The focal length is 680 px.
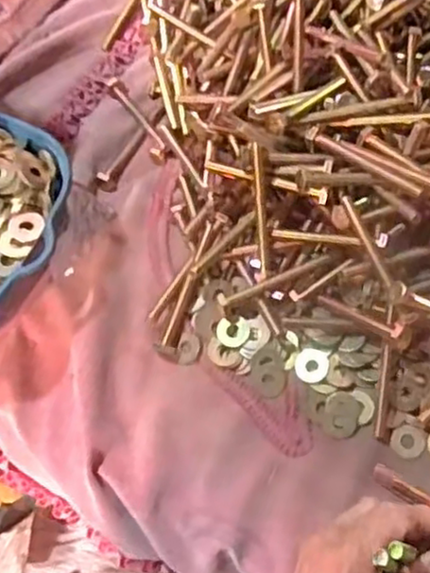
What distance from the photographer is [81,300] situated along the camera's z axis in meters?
0.550

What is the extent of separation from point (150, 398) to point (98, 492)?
74 mm

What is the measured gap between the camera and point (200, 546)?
47.0 centimetres

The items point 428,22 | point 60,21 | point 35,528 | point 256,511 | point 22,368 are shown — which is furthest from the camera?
point 35,528

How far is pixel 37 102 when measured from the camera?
0.653m

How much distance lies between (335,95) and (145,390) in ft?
0.897

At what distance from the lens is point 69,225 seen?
56.0cm

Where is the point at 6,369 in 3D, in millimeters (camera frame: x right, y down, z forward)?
(-157, 63, 535)

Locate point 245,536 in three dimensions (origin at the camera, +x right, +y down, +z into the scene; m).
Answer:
(0.021, 0.170, 0.458)

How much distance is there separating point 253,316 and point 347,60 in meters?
0.228

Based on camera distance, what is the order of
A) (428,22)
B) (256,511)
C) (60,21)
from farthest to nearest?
(60,21)
(428,22)
(256,511)

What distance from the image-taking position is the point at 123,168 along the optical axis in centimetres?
60.8

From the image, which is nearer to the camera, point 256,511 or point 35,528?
point 256,511

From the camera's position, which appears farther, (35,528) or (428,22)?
(35,528)

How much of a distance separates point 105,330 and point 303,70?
26.2 cm

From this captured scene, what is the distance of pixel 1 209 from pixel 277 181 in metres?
0.208

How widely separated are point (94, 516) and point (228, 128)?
0.304m

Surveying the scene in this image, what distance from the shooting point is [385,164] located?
49.7 cm

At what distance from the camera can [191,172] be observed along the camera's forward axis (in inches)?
23.25

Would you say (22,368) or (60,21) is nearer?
(22,368)

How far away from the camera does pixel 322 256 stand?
1.747ft

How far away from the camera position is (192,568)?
47.3 centimetres

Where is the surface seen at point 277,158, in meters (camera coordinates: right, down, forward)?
(0.049, -0.098, 0.520)
